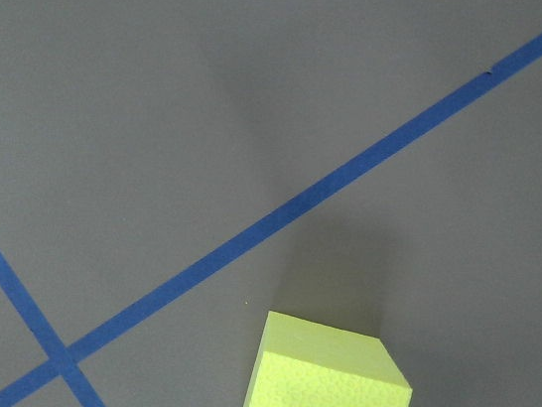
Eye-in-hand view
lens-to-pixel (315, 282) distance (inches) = 9.5
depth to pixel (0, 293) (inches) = 9.6
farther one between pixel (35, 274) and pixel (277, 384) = pixel (35, 274)
